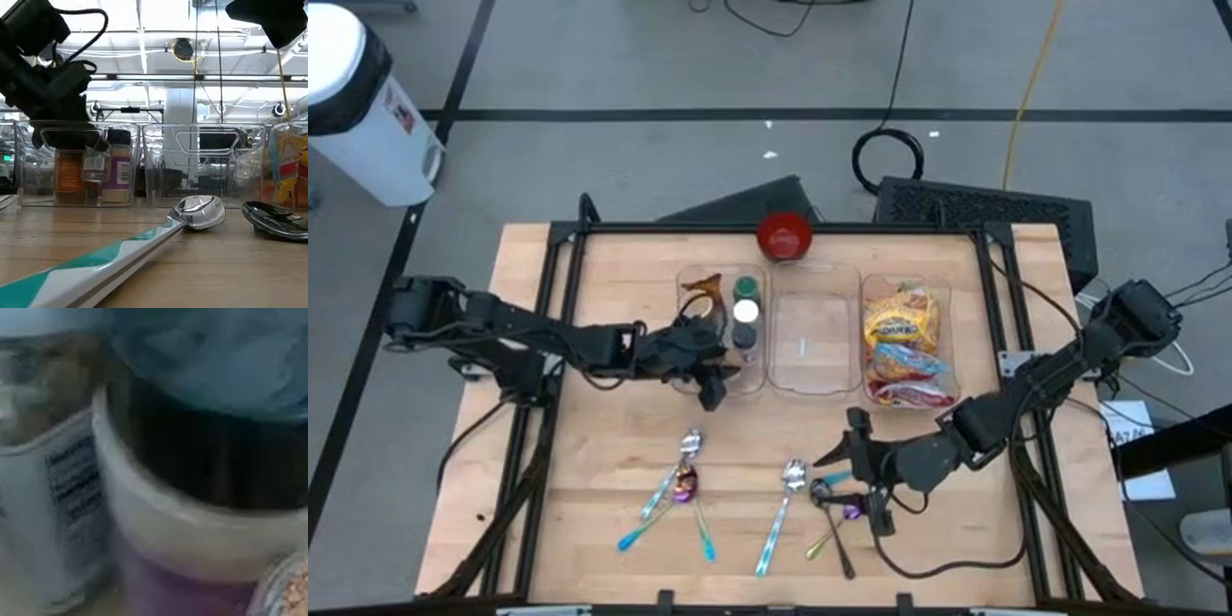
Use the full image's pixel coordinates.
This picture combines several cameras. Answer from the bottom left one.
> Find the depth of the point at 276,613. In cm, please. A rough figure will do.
Roughly 9 cm from the viewpoint.
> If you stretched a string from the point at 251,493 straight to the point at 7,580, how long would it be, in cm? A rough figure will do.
Straight line: 11 cm.
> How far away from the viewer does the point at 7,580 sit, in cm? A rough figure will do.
Maybe 19 cm.
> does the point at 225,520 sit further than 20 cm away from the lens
No.
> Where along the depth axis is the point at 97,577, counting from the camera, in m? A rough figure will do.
Roughly 0.17 m from the viewpoint.
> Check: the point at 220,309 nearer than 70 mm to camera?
No.
